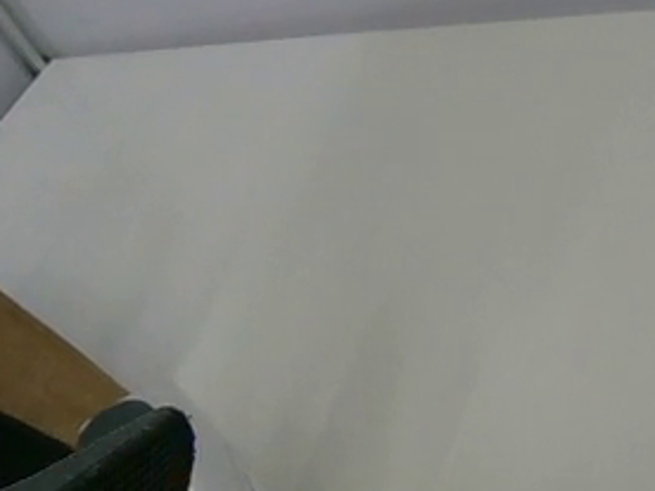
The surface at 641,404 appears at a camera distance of 465 millimeters.
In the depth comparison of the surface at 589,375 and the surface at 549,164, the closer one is the surface at 589,375.
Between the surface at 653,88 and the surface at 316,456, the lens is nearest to the surface at 316,456.
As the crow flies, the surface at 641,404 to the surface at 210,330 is 303 millimeters.
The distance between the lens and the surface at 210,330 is 646 millimeters.
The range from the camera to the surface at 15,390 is 558 millimeters.
